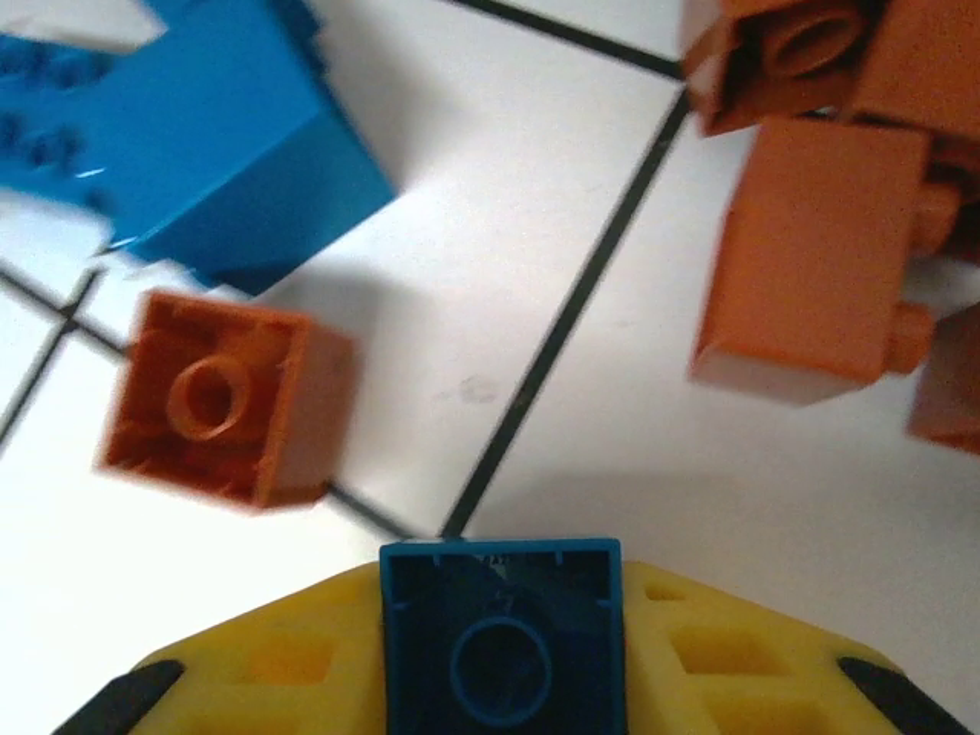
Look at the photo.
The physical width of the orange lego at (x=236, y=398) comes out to 37 mm.
